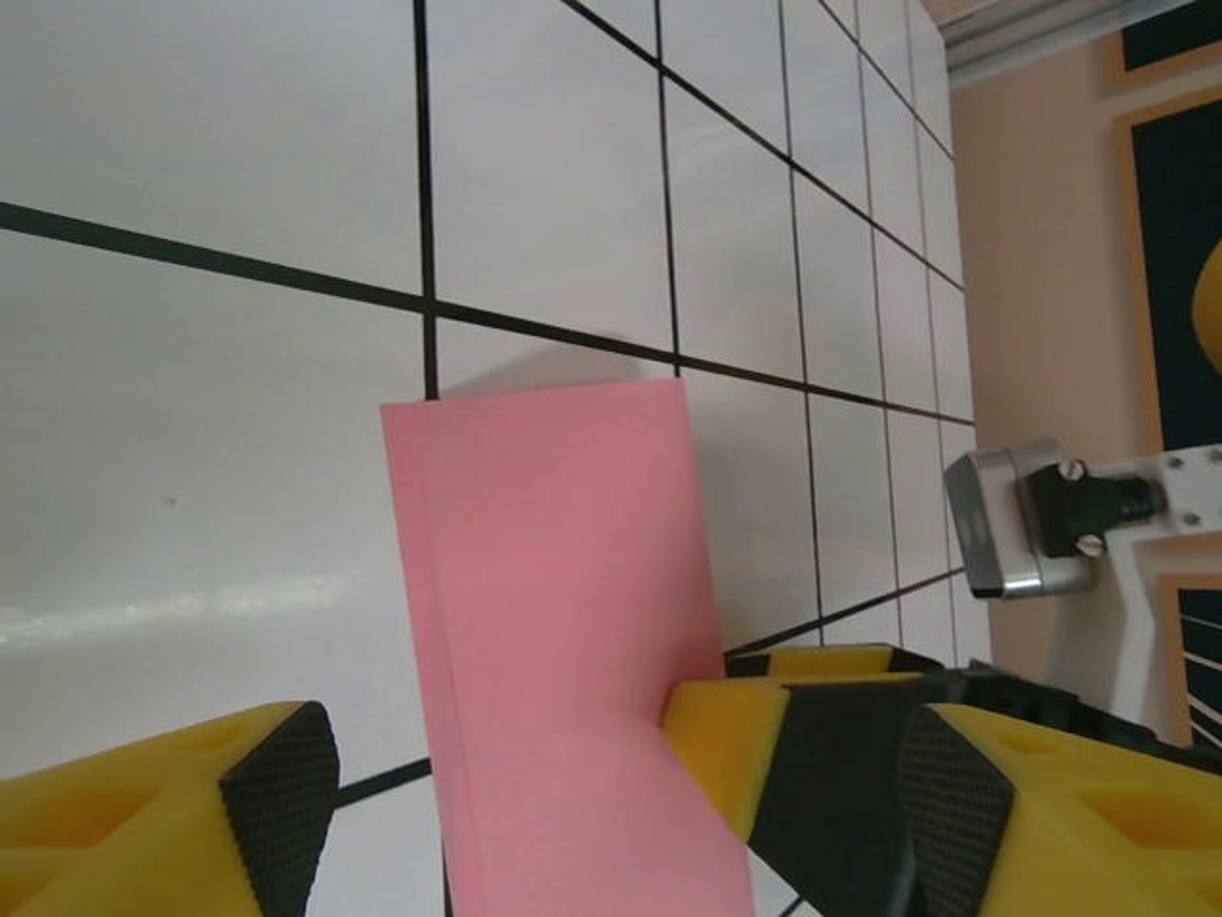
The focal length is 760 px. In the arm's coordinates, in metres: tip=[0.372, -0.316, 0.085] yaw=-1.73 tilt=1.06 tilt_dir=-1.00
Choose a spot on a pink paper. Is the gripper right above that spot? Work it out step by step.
Pink paper: at (554, 574)
Where the gripper would land: (294, 689)
Error right in the picture ~ 0.063 m
Error up in the picture ~ 0.022 m
Picture right, in the arm's axes = (cos(yaw), sin(yaw)) = (cos(-1.73), sin(-1.73)) = (-0.159, -0.987)
Picture up, in the arm's axes = (-sin(yaw), cos(yaw)) = (0.987, -0.159)
Move = error right * picture right + error up * picture up = 0.063 * (-0.159, -0.987) + 0.022 * (0.987, -0.159) = (0.012, -0.066) m
Target = tip + move = (0.372, -0.316) + (0.012, -0.066) = (0.384, -0.382) m
Length of the move = sqrt(0.012**2 + (-0.066)**2) = 0.067 m
Lined up (within 0.02 m)? 0.067 >= 0.02, so no
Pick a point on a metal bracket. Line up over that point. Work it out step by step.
Metal bracket: at (1012, 526)
Where the gripper would land: (294, 689)
Error right in the picture ~ 0.139 m
Error up in the picture ~ 0.034 m
Picture right, in the arm's axes = (cos(yaw), sin(yaw)) = (cos(-1.73), sin(-1.73)) = (-0.159, -0.987)
Picture up, in the arm's axes = (-sin(yaw), cos(yaw)) = (0.987, -0.159)
Move = error right * picture right + error up * picture up = 0.139 * (-0.159, -0.987) + 0.034 * (0.987, -0.159) = (0.011, -0.143) m
Target = tip + move = (0.372, -0.316) + (0.011, -0.143) = (0.383, -0.459) m
Length of the move = sqrt(0.011**2 + (-0.143)**2) = 0.143 m
Lined up before the move (within 0.02 m)? 0.143 >= 0.02, so no
